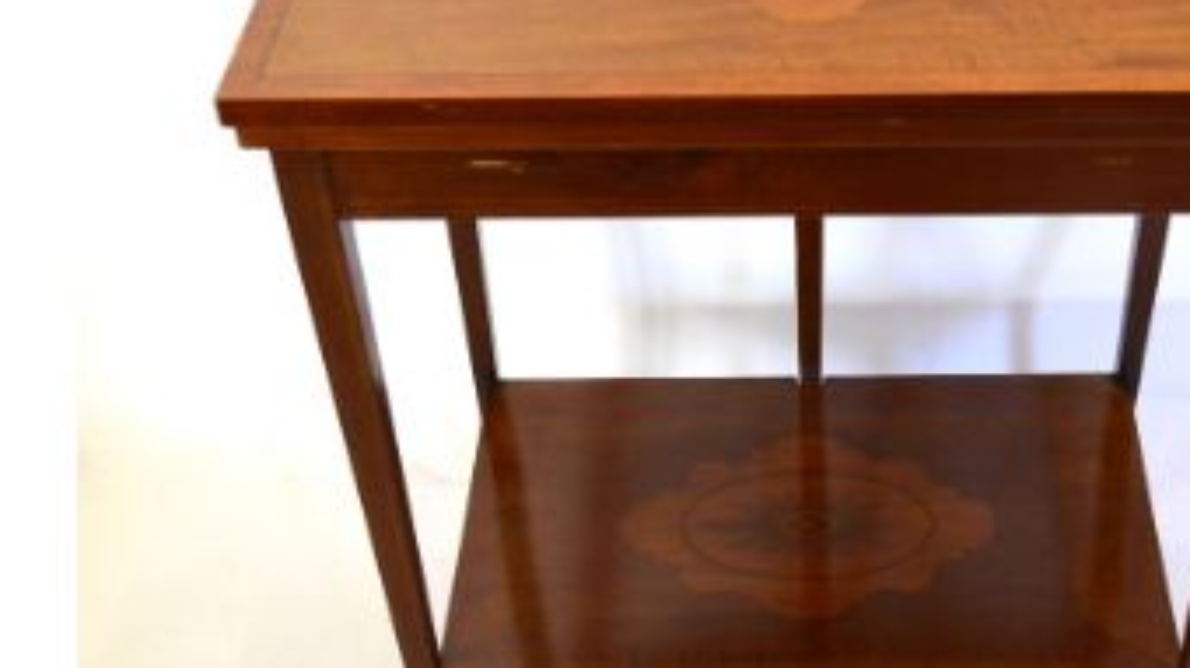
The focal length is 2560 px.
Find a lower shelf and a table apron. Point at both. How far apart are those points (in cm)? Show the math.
Lower shelf: at (810, 543), depth ≈ 161.1 cm
Table apron: at (803, 180), depth ≈ 125.1 cm
Offset in the image plane ≈ 21.0 cm
Depth offset = 161.1 − 125.1 = 36.0 cm
Distance = √(offset in the image plane² + depth offset²) = √(21.0² + 36.0²) = 41.7 cm
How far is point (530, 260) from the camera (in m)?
1.794
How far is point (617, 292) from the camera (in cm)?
181.3
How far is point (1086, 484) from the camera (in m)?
1.662
